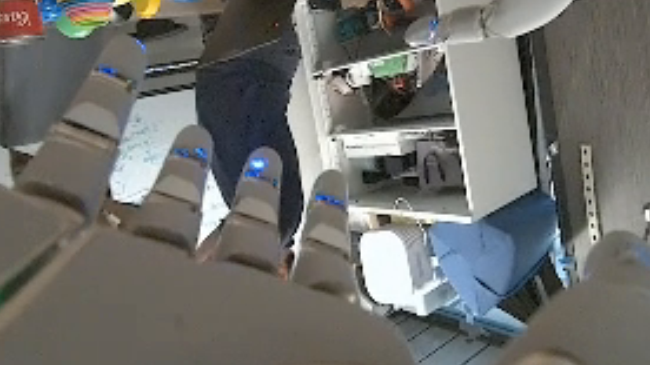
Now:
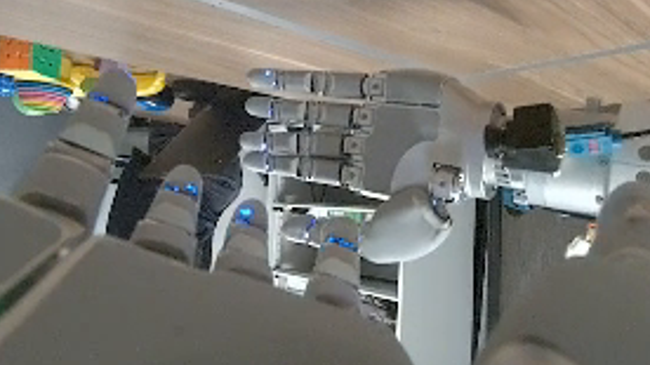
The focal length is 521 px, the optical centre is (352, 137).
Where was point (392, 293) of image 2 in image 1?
[450, 124]
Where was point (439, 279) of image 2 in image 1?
[493, 91]
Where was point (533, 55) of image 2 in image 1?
out of view
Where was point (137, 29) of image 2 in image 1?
out of view
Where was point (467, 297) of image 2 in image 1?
[521, 109]
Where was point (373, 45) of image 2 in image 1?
out of view
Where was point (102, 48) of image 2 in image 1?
out of view
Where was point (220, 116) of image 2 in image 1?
out of view
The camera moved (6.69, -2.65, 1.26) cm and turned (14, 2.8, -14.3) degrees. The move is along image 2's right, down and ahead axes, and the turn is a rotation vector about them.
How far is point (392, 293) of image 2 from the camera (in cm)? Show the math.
Match in image 1: (450, 124)
Lens distortion: small, but non-square pixels can throw off triangulation
Depth by eye ≈ 209.6 cm
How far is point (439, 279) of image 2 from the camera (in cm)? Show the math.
Match in image 1: (493, 91)
Lens distortion: small, but non-square pixels can throw off triangulation
Depth by eye ≈ 210.3 cm
